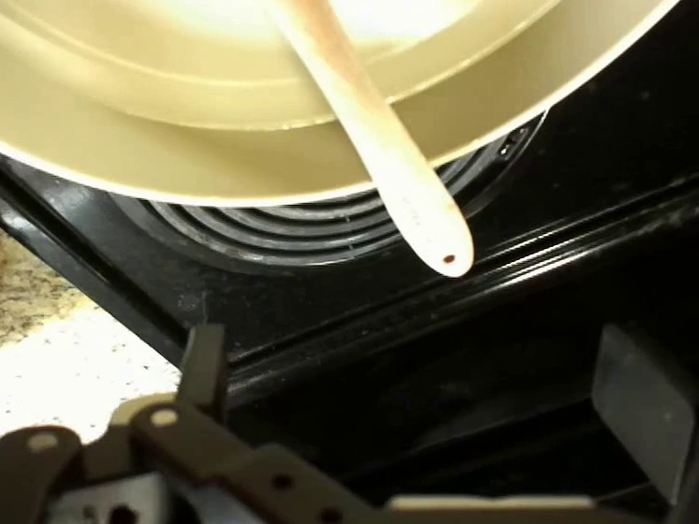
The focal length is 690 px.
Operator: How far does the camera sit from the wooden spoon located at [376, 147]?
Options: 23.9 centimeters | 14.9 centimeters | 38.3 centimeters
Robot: 23.9 centimeters
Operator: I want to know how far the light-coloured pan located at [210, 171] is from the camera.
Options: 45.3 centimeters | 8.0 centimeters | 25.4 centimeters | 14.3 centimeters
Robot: 25.4 centimeters
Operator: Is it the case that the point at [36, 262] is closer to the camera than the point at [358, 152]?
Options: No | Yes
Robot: No
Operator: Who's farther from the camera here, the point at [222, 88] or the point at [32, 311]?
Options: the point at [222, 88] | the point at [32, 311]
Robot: the point at [32, 311]
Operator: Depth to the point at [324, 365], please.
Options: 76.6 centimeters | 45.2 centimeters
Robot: 45.2 centimeters
